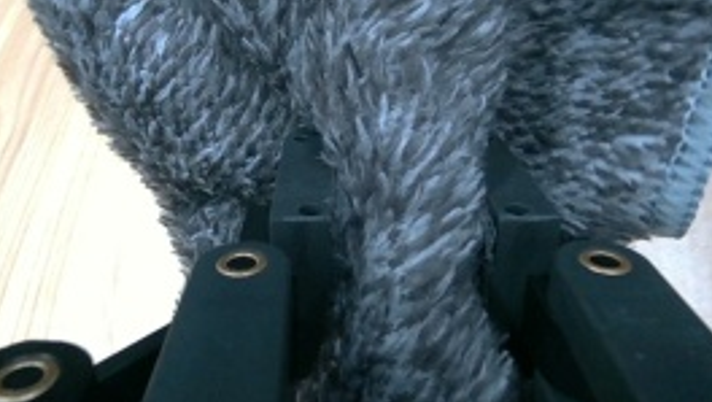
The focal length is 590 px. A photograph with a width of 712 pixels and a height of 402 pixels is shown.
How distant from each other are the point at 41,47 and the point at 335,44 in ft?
0.812

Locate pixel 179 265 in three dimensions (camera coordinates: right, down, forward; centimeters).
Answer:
(-6.5, 2.4, 21.6)

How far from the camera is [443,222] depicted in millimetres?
87

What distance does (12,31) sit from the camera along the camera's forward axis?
0.293m

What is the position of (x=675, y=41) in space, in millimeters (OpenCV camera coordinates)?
(53, -26, 96)

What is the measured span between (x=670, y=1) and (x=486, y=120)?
0.035 metres

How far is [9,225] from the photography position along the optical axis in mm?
239

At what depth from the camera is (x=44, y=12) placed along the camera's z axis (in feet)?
0.337

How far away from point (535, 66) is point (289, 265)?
6.0 centimetres

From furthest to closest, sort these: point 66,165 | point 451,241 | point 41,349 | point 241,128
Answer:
point 66,165 → point 241,128 → point 451,241 → point 41,349

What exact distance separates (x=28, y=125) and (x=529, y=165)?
0.778 ft

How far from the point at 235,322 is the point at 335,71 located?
46mm

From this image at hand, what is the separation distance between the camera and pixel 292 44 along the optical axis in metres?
0.100

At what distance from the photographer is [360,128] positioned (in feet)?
0.301

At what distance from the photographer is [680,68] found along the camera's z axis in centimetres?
9.7

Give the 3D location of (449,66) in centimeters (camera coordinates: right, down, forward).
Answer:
(1.5, -2.2, 9.4)

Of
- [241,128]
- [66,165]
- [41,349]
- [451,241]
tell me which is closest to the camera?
[41,349]

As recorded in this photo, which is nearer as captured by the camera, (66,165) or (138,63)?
(138,63)

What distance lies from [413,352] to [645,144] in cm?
5.6

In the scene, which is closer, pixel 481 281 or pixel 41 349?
pixel 41 349

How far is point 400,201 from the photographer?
0.087 m

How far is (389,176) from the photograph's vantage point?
8.9cm

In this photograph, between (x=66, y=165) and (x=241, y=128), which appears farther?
(x=66, y=165)
